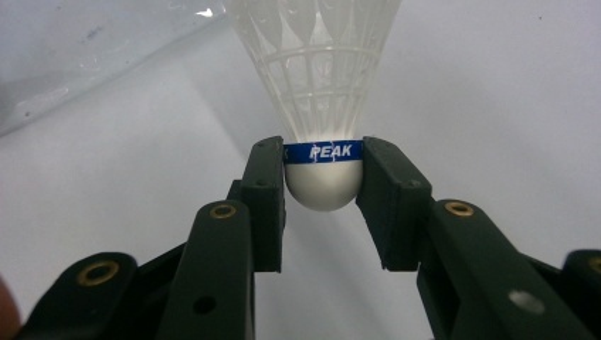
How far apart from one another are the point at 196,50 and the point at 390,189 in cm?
16.2

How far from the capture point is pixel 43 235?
6.35 inches

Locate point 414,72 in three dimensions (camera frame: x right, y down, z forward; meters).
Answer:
(0.067, -0.057, 0.179)

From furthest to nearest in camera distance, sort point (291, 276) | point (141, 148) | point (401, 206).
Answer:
point (141, 148), point (291, 276), point (401, 206)

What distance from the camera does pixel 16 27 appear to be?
0.659 feet

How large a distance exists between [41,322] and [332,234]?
122 millimetres

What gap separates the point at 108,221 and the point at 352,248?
128 mm

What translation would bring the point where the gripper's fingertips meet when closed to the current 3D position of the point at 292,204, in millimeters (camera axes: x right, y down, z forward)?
(-13, 12, 48)

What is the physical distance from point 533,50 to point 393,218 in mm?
173

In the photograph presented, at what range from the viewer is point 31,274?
15.6 cm

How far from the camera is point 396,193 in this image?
0.077 m

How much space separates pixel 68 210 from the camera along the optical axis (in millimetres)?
165

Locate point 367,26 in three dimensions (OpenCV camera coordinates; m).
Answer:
(0.023, -0.049, 0.105)

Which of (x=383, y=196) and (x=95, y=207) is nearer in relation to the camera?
(x=383, y=196)

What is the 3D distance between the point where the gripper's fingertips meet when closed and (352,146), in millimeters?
20

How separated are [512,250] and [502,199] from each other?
113 millimetres

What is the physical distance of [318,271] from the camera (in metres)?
0.150

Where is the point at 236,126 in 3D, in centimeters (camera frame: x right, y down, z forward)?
(-3.6, -2.4, 17.4)

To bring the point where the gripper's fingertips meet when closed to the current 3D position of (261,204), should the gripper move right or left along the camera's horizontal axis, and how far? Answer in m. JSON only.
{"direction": "left", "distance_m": 0.018}

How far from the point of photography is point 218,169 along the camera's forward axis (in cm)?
16.8

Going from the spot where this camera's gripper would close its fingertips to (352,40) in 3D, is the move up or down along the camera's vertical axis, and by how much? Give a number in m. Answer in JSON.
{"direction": "up", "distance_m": 0.050}

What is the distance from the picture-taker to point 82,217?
0.536ft

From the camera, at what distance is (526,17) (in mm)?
187

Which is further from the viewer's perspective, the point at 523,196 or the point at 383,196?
the point at 523,196

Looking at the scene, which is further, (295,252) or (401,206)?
(295,252)

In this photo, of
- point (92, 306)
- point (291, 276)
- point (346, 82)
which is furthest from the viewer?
point (291, 276)

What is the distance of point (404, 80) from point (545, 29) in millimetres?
92
